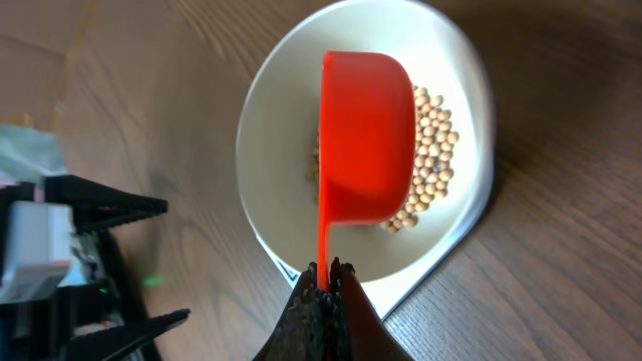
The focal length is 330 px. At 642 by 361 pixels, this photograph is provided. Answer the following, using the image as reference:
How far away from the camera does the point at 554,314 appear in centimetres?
20.5

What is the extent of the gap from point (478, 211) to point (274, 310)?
0.740 ft

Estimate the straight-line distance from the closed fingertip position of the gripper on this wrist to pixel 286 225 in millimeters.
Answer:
140

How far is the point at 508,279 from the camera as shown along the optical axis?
0.221 metres

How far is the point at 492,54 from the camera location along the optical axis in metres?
0.238

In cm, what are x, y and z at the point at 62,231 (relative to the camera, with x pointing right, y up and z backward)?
(-13.5, -2.8, -17.0)

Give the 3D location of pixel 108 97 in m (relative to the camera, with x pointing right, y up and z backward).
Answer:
(-0.405, 0.157, -0.626)

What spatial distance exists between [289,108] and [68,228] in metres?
0.158

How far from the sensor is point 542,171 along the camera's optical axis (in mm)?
214

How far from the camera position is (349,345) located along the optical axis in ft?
0.194

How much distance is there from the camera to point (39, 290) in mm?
169

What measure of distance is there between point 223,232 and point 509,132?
12.45 inches

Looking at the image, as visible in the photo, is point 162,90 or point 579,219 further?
point 162,90

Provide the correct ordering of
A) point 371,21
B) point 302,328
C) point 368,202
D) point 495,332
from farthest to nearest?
point 495,332 → point 371,21 → point 368,202 → point 302,328

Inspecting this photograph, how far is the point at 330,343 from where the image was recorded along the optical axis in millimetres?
63

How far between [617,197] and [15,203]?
332 mm

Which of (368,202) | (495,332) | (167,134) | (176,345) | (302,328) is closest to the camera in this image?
(302,328)

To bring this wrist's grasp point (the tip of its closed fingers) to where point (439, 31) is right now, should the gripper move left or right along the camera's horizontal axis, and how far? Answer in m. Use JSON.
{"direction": "right", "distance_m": 0.061}

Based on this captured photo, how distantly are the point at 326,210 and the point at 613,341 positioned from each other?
21.5cm

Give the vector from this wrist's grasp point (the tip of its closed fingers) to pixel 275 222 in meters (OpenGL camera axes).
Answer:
(-0.030, 0.004, -0.136)

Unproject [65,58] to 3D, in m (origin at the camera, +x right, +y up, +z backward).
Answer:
(-0.585, 0.279, -0.747)

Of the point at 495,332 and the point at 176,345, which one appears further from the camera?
the point at 176,345

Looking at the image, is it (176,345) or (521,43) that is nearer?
(521,43)

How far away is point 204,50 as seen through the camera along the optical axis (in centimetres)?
45.0

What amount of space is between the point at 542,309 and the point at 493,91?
15.2cm

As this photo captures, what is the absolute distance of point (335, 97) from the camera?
9.0 cm

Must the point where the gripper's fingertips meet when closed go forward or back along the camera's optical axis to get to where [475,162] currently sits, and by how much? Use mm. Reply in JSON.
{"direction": "forward", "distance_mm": 50}
